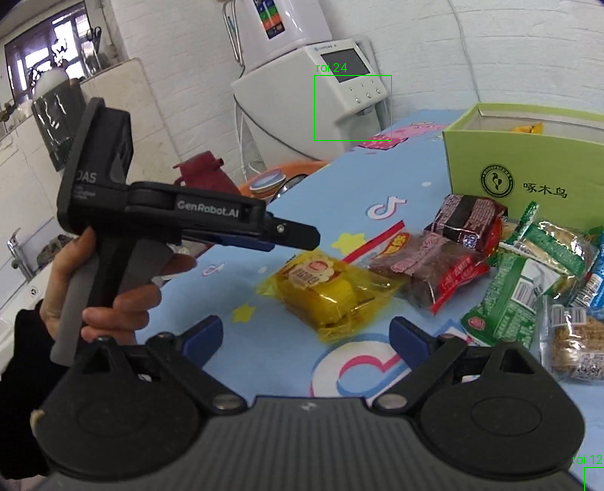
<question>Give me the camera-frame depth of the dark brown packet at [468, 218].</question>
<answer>22.1 centimeters</answer>
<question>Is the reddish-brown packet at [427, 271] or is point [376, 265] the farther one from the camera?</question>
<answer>Point [376, 265]</answer>
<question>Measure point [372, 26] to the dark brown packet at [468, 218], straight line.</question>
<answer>78.1 centimeters</answer>
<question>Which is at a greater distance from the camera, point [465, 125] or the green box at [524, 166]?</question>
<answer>Point [465, 125]</answer>
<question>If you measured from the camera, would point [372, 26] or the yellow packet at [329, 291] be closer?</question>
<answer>The yellow packet at [329, 291]</answer>
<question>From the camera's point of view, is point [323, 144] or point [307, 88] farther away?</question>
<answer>Point [323, 144]</answer>
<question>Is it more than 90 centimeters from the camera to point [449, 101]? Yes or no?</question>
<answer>No</answer>
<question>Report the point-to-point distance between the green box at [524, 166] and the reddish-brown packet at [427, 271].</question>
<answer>14.5 centimeters</answer>
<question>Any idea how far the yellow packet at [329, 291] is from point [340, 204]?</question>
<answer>21.5 centimeters</answer>
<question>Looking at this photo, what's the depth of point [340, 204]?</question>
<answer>38.5 centimeters</answer>
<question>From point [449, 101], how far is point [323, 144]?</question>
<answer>40.1 centimeters</answer>
